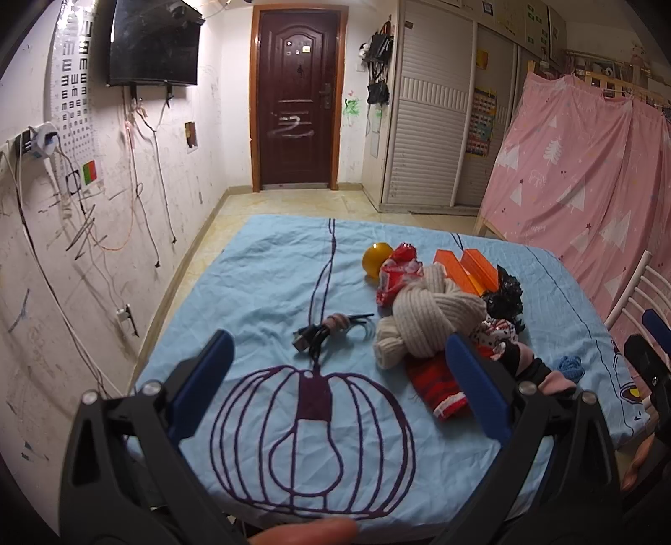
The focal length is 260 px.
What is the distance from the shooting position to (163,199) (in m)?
1.123

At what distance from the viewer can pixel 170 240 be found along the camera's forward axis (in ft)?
4.026

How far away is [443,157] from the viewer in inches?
80.08

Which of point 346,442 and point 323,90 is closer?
point 346,442

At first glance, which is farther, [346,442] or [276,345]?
[276,345]

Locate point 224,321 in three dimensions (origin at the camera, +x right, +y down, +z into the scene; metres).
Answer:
(-0.108, 0.053, 0.223)

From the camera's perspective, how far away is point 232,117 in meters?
2.044

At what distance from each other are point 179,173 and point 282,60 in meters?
1.540

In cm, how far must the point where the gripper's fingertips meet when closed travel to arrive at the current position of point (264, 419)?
9.4

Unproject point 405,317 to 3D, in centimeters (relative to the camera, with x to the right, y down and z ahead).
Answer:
(5.1, 4.0, 19.2)

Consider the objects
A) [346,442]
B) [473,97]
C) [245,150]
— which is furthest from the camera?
[245,150]

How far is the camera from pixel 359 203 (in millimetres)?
2430

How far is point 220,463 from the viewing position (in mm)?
119

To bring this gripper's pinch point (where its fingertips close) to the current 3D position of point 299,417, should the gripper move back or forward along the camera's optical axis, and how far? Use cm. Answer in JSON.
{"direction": "forward", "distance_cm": 2.7}

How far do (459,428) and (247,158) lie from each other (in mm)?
2696

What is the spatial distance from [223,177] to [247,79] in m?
1.014

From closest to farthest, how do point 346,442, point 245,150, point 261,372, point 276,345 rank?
point 346,442
point 261,372
point 276,345
point 245,150

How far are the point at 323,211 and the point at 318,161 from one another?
2.255 ft

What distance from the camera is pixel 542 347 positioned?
21.0cm

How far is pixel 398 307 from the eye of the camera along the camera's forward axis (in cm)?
20.1

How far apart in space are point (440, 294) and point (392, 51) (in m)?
2.104

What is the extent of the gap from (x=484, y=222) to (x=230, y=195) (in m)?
2.396

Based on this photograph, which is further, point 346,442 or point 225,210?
point 225,210

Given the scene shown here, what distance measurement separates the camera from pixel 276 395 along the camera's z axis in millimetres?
171

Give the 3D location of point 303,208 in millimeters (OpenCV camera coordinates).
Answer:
(-312, -498, 2250)

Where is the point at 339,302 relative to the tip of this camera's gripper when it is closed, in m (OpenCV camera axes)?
(0.000, 0.003, 0.131)

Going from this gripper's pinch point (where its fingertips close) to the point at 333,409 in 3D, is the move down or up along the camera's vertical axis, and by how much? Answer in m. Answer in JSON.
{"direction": "down", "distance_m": 0.069}
